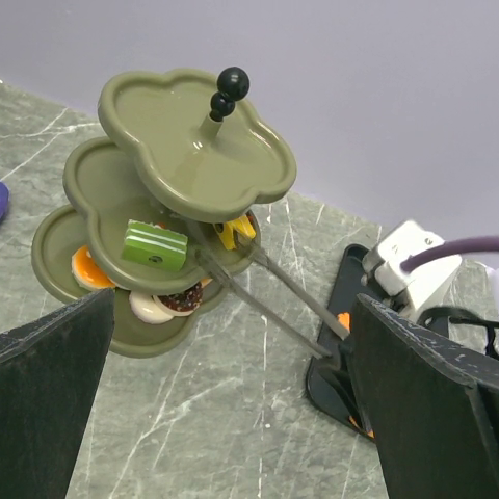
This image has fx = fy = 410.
If the camera had to dodge the olive stand near (165, 125), which way should it dodge, left or right?
[1] right
[2] left

1

If the gripper sweeps from the far left of the camera view to the far right, does it pass the green pastry before or after passing its current position?
[1] after
[2] before

2

Measuring the gap starting at the green pastry and ending at the gripper, which direction would the ruler point, from the camera's view, left or right?
[1] left
[2] right

2

